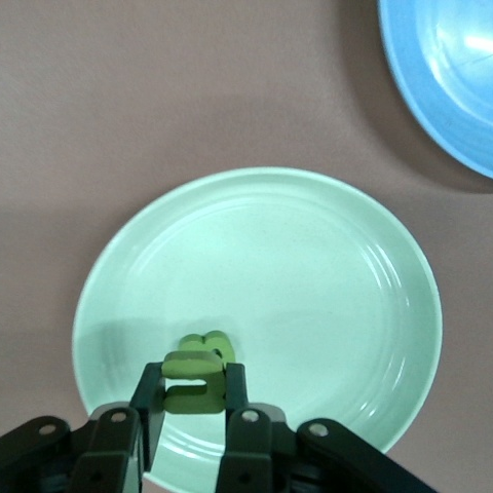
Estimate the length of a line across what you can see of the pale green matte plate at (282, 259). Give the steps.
Real size ≈ 18.5 cm
Edges: (89, 277), (441, 323)
Apparent size = √((441 - 89)² + (323 - 277)²) = 355 px
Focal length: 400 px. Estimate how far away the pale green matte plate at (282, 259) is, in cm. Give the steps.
Depth = focal length × real size / apparent size = 400 × 18.5 / 355 = 20.8 cm
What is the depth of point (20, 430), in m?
0.109
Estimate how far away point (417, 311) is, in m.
0.219
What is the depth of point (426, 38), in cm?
19.6
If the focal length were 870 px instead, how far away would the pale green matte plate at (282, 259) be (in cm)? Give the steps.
Depth = focal length × real size / apparent size = 870 × 18.5 / 355 = 45.3 cm
